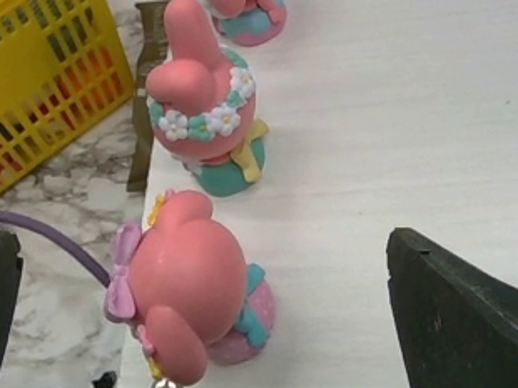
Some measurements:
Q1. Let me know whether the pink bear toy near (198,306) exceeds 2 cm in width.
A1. Yep.

